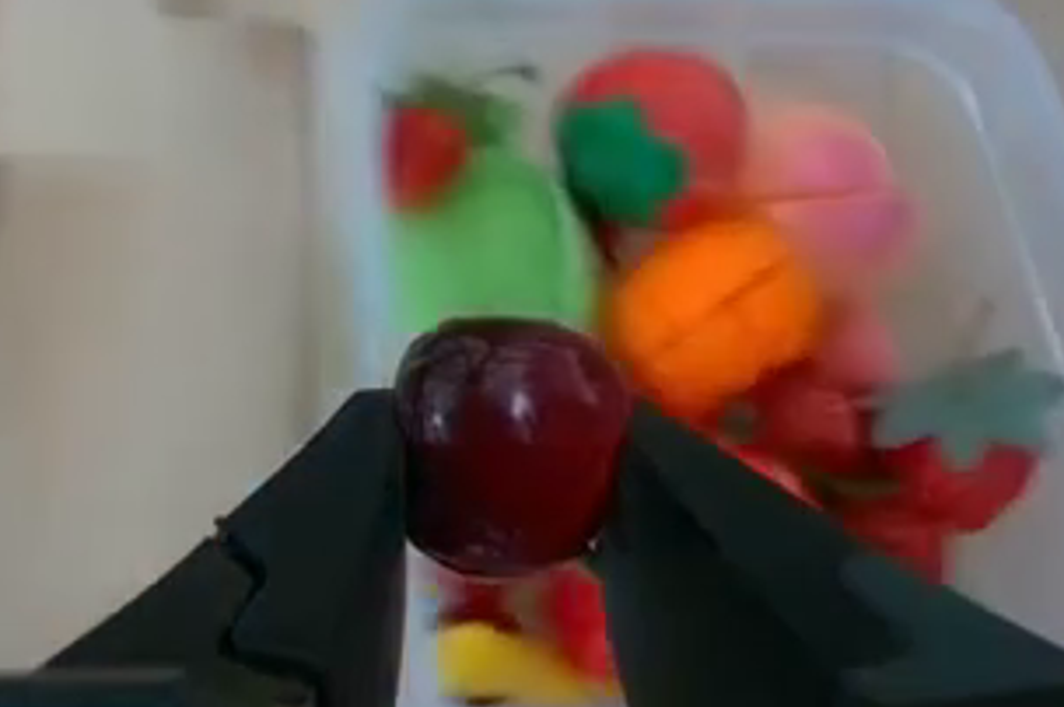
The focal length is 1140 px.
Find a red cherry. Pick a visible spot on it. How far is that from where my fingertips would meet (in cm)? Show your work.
Where the fingertips would meet: at (495, 444), depth ≈ 11.0 cm
Red cherry: at (509, 386), depth ≈ 9.4 cm
Ahead = object depth - fingertip depth = 9.4 - 11.0 = -1.6 cm
Right of the fingertips ≈ 0.0 cm
Down from the fingertips ≈ -0.7 cm
Straight-line distance = sqrt(ahead^2 + right^2 + down^2) = sqrt((-1.6)^2 + 0.0^2 + (-0.7)^2) = 1.7 cm
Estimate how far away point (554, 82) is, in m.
0.271
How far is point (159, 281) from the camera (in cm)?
28.3
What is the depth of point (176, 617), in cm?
6.4
